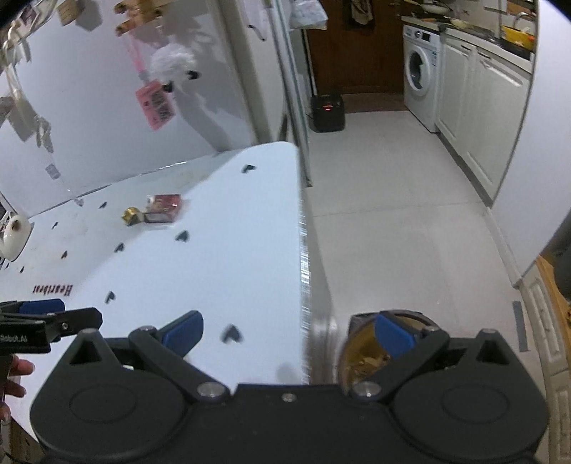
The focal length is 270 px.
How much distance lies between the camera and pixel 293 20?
1349mm

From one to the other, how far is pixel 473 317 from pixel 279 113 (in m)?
1.107

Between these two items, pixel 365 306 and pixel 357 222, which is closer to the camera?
pixel 365 306

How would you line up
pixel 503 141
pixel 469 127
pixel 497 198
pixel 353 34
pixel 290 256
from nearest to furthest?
pixel 290 256 → pixel 503 141 → pixel 497 198 → pixel 469 127 → pixel 353 34

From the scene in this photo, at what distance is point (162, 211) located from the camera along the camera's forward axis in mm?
456

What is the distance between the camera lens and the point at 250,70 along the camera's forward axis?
0.454m

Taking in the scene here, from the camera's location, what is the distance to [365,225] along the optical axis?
1336 mm

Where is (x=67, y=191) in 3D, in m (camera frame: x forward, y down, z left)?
(0.628, -0.188, 0.738)

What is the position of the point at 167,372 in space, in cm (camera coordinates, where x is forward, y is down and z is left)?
(6.1, 3.4, 3.4)

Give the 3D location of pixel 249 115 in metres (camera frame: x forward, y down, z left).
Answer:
(0.520, -0.289, 0.091)

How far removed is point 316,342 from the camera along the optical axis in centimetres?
36.3

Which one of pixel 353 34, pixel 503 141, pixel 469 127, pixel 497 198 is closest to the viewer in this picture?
pixel 503 141

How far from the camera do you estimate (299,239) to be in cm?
38.7

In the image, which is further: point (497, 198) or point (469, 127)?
point (469, 127)

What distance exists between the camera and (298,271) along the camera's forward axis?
0.355 metres

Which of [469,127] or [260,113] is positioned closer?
[260,113]

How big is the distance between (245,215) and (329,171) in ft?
4.347

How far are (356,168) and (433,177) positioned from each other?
511 millimetres

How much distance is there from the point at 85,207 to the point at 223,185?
480 millimetres

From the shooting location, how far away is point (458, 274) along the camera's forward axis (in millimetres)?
1067

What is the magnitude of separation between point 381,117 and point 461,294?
168.3cm

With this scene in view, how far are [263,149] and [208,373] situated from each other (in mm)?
458

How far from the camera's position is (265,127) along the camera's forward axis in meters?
0.571
